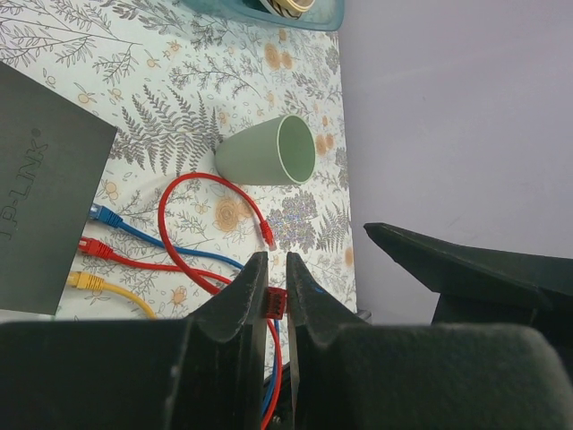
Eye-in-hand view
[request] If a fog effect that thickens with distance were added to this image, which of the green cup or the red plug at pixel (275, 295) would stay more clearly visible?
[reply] The red plug
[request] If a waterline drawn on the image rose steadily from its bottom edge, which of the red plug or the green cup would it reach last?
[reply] The green cup
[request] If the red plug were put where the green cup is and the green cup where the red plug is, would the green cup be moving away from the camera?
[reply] No
